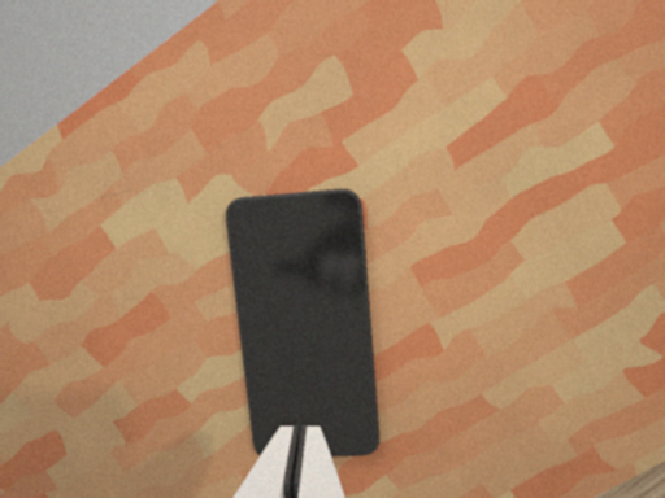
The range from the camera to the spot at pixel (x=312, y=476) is 9.5 cm.
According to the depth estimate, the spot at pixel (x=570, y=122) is 20.7 cm from the camera.
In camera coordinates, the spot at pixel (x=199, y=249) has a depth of 22.7 cm.
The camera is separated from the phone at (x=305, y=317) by 22.1 cm.
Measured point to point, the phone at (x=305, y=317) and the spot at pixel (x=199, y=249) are 6.9 cm apart.
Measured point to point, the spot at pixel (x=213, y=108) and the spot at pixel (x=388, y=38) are 9.6 cm apart.
